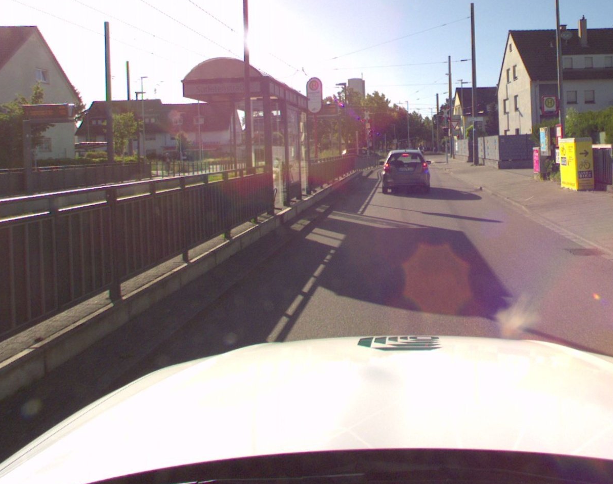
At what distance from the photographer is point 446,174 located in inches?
1064

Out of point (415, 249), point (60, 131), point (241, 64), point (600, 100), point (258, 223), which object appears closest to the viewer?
point (415, 249)

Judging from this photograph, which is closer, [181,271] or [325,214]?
[181,271]

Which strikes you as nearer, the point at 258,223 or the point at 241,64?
the point at 258,223

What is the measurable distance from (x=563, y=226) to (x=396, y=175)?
7.71 m

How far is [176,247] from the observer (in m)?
5.96

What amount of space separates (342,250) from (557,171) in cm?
1216

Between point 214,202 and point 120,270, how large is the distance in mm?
2341

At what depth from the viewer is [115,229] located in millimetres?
4793

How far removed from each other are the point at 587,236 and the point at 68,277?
7380 millimetres

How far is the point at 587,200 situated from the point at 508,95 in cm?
3583

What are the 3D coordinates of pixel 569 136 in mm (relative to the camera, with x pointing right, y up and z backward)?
(8902, 3385, -15275)

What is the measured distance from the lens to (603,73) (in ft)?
116

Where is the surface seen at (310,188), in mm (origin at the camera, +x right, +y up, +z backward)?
(194, 1483, -13975)

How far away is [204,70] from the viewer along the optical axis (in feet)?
32.1

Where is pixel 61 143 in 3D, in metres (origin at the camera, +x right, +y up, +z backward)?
(-20.39, 8.65, -45.84)

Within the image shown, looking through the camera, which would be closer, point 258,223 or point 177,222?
point 177,222

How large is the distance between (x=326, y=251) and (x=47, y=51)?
144 ft

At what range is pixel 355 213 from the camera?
480 inches

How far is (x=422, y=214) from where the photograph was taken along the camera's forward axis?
37.4 feet

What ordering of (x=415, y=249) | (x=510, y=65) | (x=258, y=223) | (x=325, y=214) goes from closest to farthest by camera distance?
(x=415, y=249), (x=258, y=223), (x=325, y=214), (x=510, y=65)

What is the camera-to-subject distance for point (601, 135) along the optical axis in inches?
519

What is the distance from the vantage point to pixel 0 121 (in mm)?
31441
